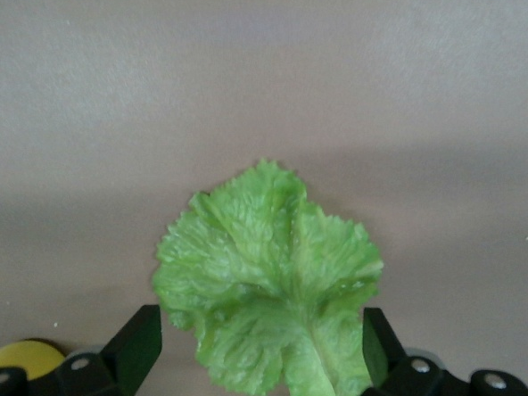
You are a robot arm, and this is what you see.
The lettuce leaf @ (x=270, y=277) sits 2.8 cm from the gripper's fingertips.
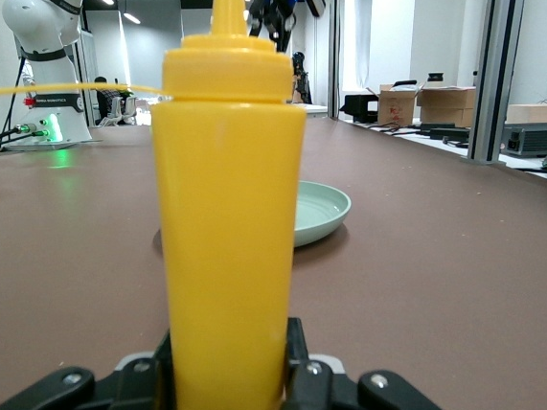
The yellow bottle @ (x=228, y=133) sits 11.2 cm from the gripper's fingertips.
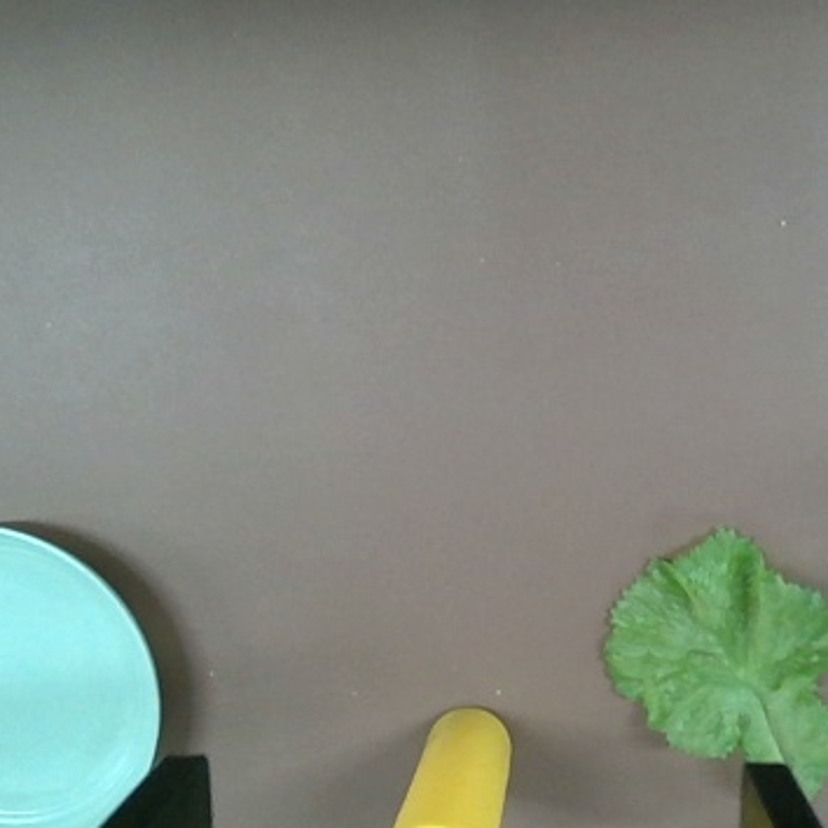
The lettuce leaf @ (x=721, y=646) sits 34.6 cm from the gripper's fingertips.
